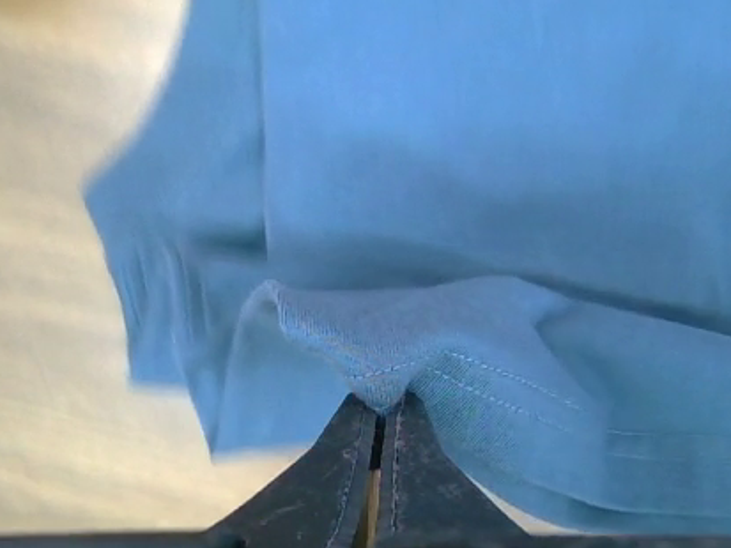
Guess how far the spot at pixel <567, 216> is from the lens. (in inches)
The depth is 9.0 inches.
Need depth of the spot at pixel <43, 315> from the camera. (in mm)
It's 263 millimetres away.
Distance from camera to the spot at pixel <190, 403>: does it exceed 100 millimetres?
Yes
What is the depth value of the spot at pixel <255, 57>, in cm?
That's 24.1 centimetres.
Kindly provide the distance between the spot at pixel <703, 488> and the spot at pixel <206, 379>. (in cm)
I get 17.1 centimetres.
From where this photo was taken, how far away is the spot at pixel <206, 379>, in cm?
Roughly 25.6 centimetres from the viewpoint.
